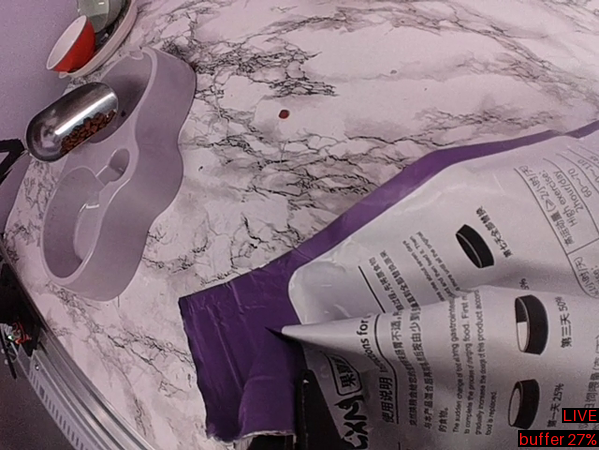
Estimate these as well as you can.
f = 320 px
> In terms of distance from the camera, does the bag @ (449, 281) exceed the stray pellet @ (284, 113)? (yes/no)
No
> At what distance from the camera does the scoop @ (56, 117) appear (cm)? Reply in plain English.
26.3 centimeters, roughly.
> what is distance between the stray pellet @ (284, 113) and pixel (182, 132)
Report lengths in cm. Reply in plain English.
About 11.6 centimeters, straight-line.
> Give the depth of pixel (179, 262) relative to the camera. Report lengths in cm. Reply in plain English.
Around 28.4 centimeters.
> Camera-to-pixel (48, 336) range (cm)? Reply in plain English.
Depth: 34.3 centimeters.
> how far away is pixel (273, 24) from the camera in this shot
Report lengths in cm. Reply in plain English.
It's 32.0 centimeters away.
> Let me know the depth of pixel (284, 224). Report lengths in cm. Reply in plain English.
Estimated at 25.6 centimeters.
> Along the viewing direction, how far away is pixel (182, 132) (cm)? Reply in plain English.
Roughly 32.2 centimeters from the viewpoint.
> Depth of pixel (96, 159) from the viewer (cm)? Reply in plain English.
Around 29.1 centimeters.
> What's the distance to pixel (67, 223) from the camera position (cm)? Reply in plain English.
I'd estimate 33.4 centimeters.
